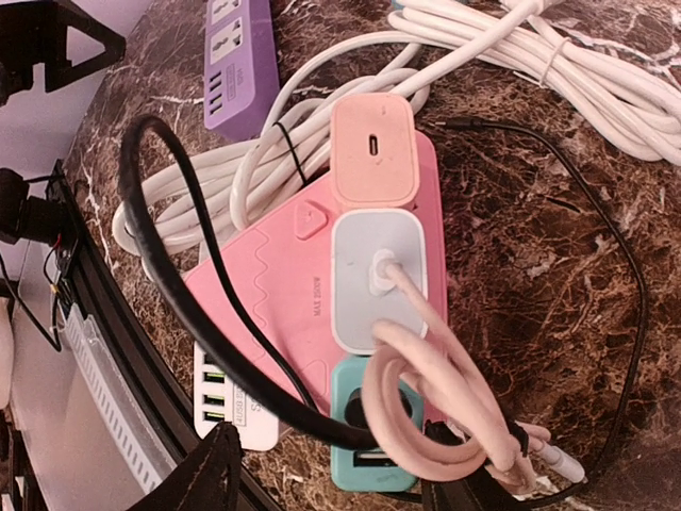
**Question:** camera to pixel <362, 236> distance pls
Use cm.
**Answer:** approx. 10.5 centimeters

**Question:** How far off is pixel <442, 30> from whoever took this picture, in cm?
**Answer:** approx. 15.1 centimeters

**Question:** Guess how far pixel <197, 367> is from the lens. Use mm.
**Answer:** approx. 180 millimeters

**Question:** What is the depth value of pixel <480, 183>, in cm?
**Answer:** approx. 16.6 centimeters

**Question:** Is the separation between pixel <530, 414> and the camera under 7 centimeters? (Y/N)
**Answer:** N

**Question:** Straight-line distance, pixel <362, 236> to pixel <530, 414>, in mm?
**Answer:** approx. 114 millimeters

